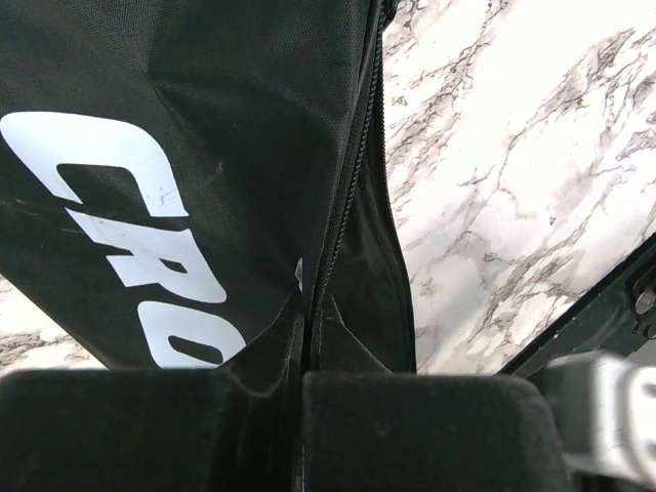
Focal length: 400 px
pixel (614, 263) observed depth: 39.9 centimetres
pixel (335, 460) observed depth: 3.0 centimetres
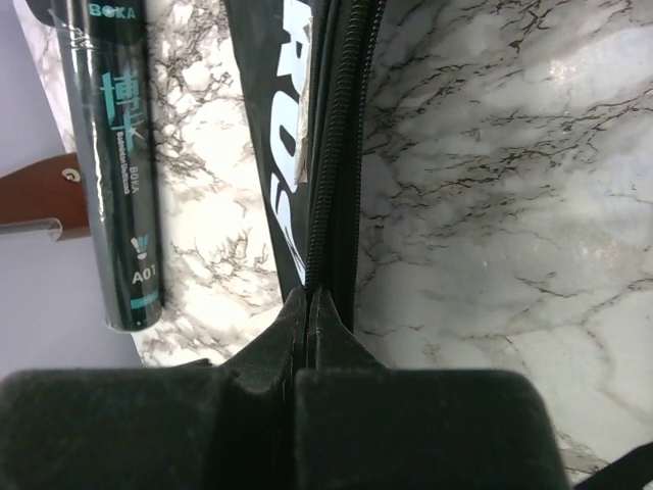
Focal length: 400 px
pixel (535, 111) observed depth: 18.2 centimetres
pixel (388, 111) observed depth: 23.1 centimetres
